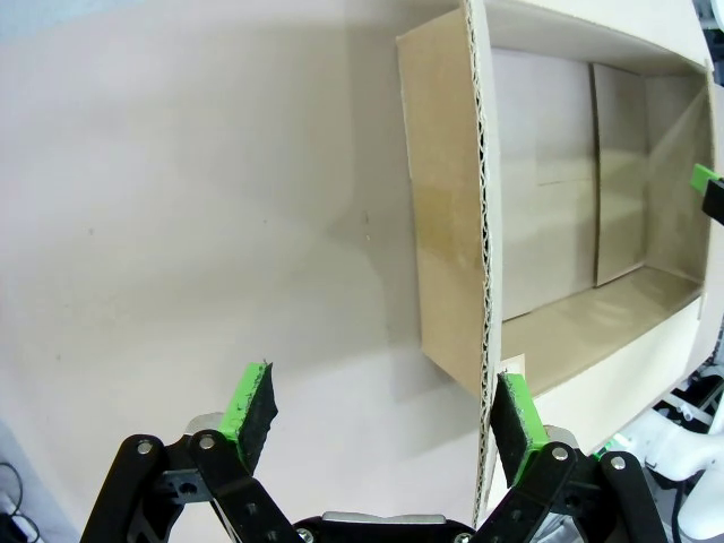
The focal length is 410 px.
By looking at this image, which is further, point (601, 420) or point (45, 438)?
point (601, 420)

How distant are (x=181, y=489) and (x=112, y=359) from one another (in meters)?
0.212

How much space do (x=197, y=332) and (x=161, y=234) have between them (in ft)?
0.240

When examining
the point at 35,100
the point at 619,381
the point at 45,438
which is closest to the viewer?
the point at 35,100

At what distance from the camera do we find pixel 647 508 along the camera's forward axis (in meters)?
0.066

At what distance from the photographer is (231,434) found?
0.317 feet

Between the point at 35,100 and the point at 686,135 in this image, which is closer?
the point at 35,100

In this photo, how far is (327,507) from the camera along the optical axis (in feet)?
1.191

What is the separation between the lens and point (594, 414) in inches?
12.19

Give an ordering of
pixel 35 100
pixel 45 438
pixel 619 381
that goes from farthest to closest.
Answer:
1. pixel 619 381
2. pixel 45 438
3. pixel 35 100

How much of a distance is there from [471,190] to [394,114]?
98mm

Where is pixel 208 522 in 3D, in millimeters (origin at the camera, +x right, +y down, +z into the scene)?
(-142, 226, 315)

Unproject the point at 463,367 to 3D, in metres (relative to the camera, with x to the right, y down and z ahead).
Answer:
(0.072, 0.064, 0.283)

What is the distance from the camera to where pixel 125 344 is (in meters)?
0.255

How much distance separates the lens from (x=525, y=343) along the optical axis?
33.2 cm

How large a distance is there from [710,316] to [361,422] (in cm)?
77.9

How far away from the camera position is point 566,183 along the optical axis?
362mm

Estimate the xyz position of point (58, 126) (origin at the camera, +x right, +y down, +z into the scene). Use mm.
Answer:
(-196, -98, 200)

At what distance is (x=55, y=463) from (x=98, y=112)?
28.0 centimetres

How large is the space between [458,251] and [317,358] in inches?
5.41

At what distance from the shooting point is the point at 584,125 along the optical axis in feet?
1.160

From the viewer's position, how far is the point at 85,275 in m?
0.233

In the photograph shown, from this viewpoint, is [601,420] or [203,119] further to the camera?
[601,420]
